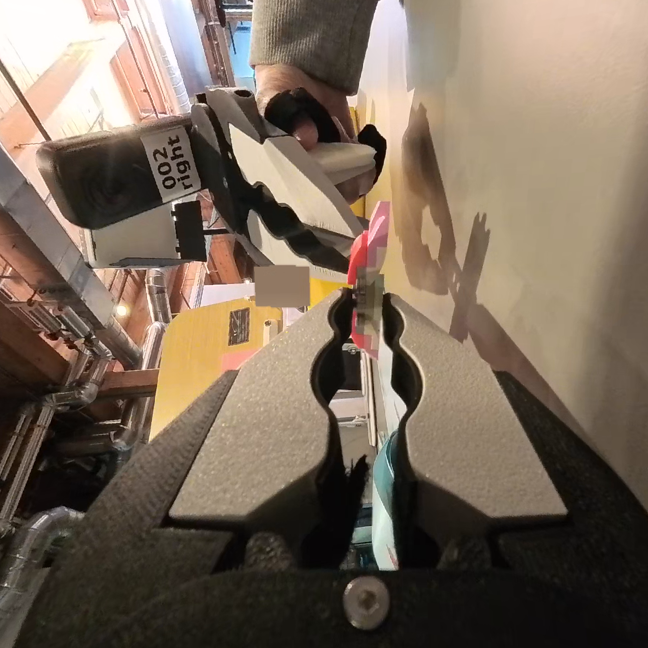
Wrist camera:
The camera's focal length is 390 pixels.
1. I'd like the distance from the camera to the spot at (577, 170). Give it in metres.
0.074 metres
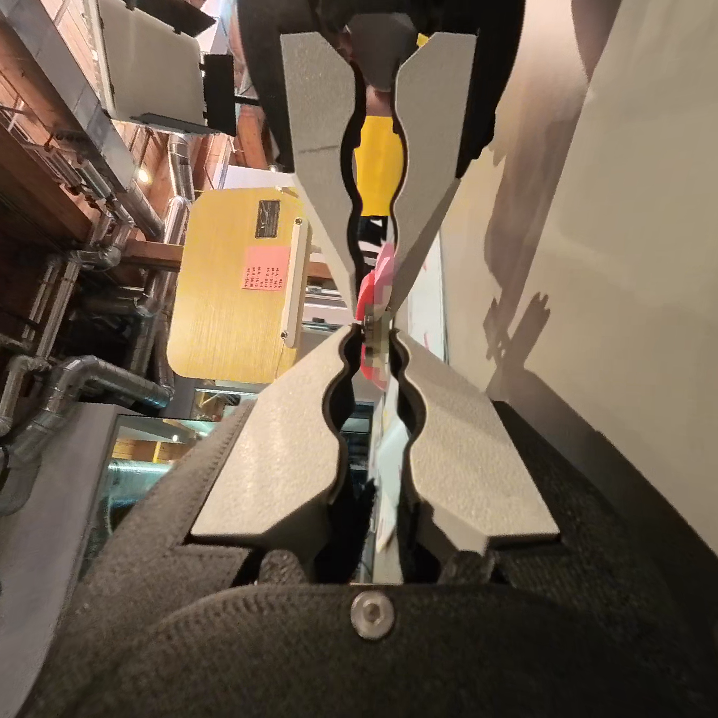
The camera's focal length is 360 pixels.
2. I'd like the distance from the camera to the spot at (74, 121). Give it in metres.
2.499 metres
